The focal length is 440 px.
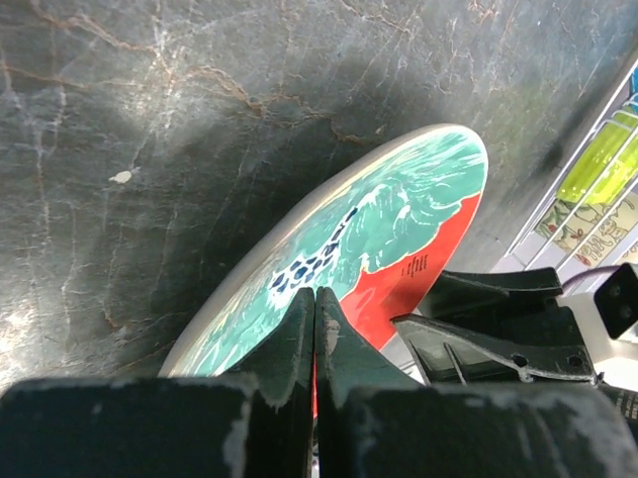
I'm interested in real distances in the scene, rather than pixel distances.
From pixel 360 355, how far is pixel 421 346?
0.215m

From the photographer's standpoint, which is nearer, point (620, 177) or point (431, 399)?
point (431, 399)

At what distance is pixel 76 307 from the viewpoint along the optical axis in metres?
0.118

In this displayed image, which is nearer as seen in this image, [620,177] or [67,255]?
[67,255]

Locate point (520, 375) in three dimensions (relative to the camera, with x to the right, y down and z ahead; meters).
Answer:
(0.125, 0.085, 0.268)

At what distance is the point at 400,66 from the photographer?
15.8 centimetres

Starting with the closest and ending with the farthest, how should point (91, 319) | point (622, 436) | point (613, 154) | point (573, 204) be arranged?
1. point (622, 436)
2. point (91, 319)
3. point (613, 154)
4. point (573, 204)

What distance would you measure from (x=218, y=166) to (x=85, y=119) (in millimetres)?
41

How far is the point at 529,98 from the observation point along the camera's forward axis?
0.295 meters

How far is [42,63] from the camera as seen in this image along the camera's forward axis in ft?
0.251

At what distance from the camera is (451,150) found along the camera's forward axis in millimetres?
179

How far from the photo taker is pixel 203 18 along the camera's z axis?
9.3 centimetres

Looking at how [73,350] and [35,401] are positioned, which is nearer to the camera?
[35,401]

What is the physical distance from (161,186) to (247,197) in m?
0.034

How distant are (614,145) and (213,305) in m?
0.461

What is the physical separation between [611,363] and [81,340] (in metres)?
0.307

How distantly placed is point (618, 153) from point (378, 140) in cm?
35.6

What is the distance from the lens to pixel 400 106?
0.176 metres

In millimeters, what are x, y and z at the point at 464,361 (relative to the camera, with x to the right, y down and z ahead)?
(96, 81, 287)

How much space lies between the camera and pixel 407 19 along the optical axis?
14.4 centimetres

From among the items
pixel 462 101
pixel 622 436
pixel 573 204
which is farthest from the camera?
pixel 573 204

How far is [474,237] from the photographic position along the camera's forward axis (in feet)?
1.505

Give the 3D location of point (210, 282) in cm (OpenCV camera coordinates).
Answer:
(-3.9, 1.6, 15.6)
